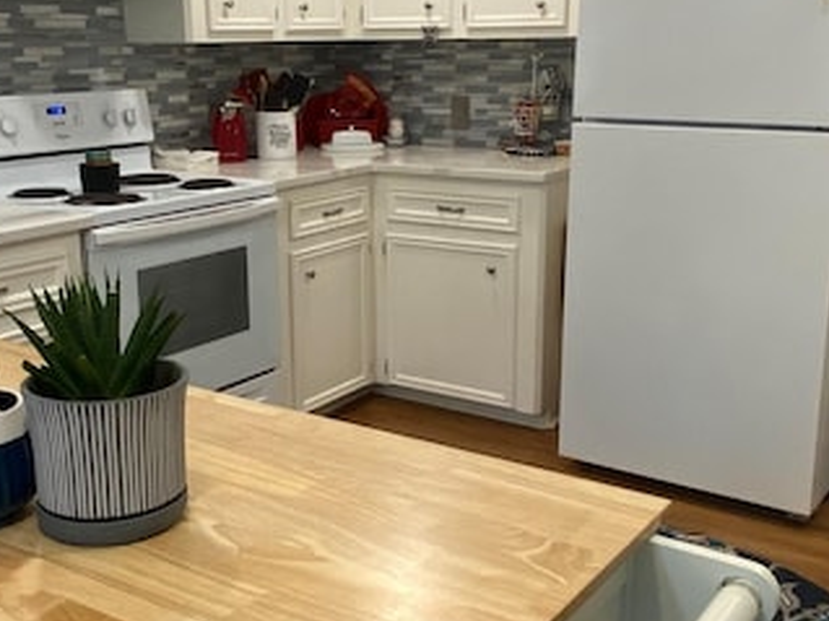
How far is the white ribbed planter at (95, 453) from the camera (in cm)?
98.9
